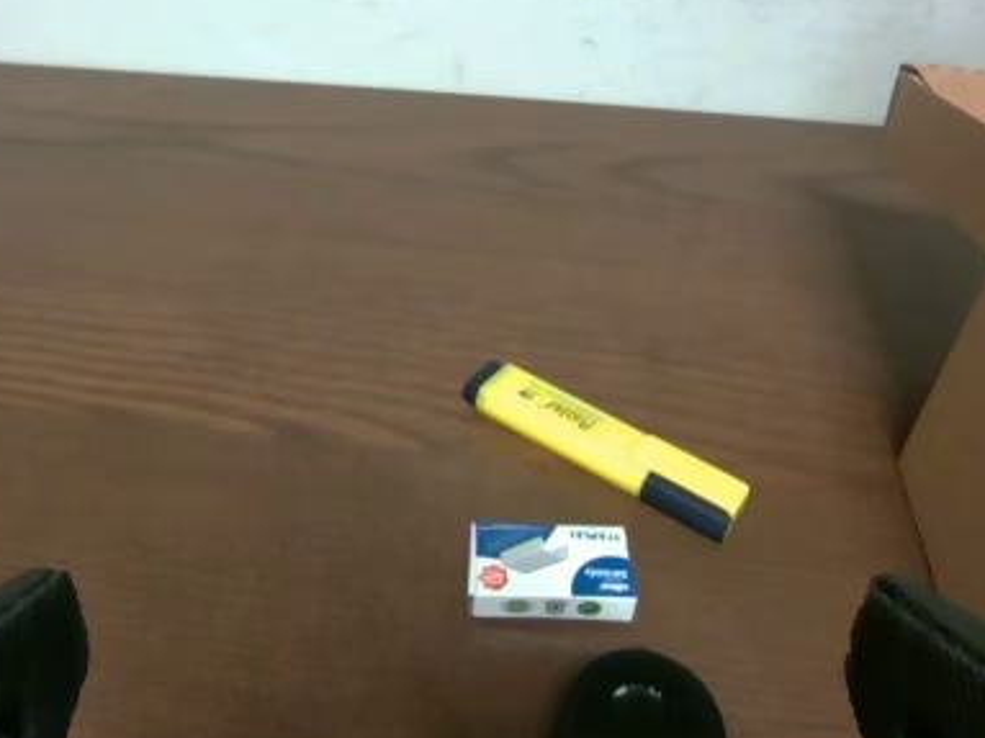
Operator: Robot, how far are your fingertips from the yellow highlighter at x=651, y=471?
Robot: About 22.3 centimeters
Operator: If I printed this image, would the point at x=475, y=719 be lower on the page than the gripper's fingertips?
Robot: Yes
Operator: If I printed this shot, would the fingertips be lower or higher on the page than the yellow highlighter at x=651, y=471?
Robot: Lower
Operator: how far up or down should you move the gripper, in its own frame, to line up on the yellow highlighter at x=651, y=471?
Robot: 11.2 centimeters down
